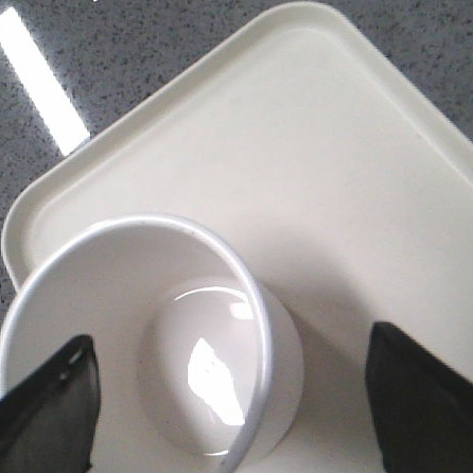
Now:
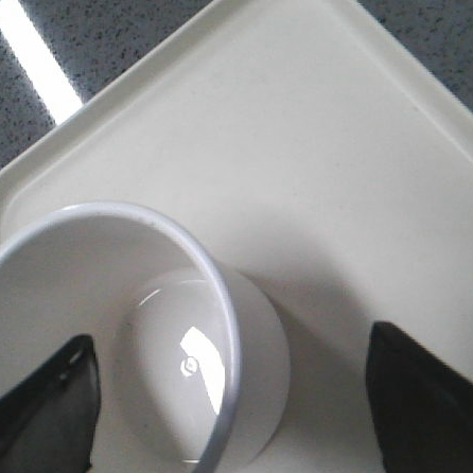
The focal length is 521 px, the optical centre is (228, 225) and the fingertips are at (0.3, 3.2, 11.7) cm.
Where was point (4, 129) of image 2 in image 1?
[33, 145]
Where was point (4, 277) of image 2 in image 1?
[51, 281]
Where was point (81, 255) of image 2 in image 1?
[118, 262]
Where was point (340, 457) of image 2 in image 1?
[350, 453]
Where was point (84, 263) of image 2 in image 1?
[120, 269]
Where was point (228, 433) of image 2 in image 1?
[256, 428]
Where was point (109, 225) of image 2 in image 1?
[150, 234]
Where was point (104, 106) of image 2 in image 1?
[131, 126]
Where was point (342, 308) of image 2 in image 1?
[351, 315]
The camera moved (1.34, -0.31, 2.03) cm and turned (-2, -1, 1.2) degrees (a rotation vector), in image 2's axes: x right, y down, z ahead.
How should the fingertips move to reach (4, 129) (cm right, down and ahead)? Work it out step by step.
Same point in image 1: (33, 145)
Lens distortion: small
With the camera's turn undone = (33, 145) rotated by (2, 1, -1.2) degrees = (40, 131)
Disparity in x = 40 - 4 = 36 px
Pixels from centre = 40 - 228 = -188 px
Depth = (focal length · move right - pixels from centre · move ahead) / disparity = (521 · 1.34 - (-188) · 2.03) / 36 = (698.14 - (-381.64)) / 36 = 1079.78 / 36 = 30.0 cm
Right of the camera ≈ -12.7 cm
Down from the camera ≈ -5.4 cm
Offset = (right, down, depth) - fingertips = (-12.7, -5.4, 30.0) - (0.3, 3.2, 11.7) = (-13.0, -8.6, 18.3) cm
Between the fingers? no
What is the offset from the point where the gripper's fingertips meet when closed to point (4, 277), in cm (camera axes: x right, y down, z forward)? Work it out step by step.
Same point in image 1: (51, 281)
Lens distortion: small
With the camera's turn undone = (51, 281) rotated by (2, 1, -1.2) degrees = (63, 266)
Disparity in x = 63 - 4 = 59 px
Pixels from centre = 63 - 228 = -165 px
Depth = (focal length · move right - pixels from centre · move ahead) / disparity = (521 · 1.34 - (-165) · 2.03) / 59 = (698.14 - (-334.95)) / 59 = 1033.09 / 59 = 17.5 cm
Right of the camera = (x - centre x) · depth / focal length = (4 - 228) · 17.5 / 521 = -7.5 cm
Down from the camera = (y - centre y) · depth / focal length = (277 - 225) · 17.5 / 521 = 1.7 cm
Offset = (right, down, depth) - fingertips = (-7.5, 1.7, 17.5) - (0.3, 3.2, 11.7) = (-7.8, -1.5, 5.8) cm
Between the fingers? no
